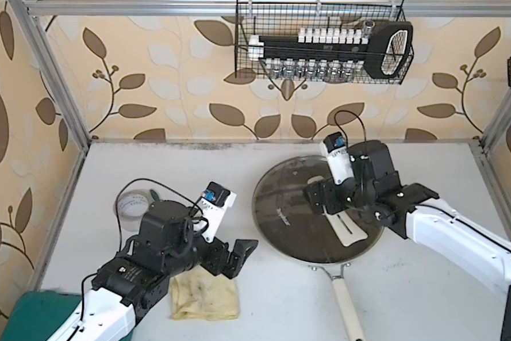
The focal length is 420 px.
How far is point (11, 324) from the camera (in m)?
0.853
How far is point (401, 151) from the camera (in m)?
1.236
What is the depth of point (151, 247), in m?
0.588
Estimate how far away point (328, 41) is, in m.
0.836
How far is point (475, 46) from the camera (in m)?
1.026
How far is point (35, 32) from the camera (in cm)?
97.1
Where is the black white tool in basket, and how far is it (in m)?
(316, 51), 0.847 m
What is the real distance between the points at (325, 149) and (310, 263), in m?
0.251
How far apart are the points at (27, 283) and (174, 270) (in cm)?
56.5
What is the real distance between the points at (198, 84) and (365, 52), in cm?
45.6
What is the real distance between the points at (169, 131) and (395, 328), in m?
0.798
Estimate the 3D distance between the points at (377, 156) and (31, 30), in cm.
82.6
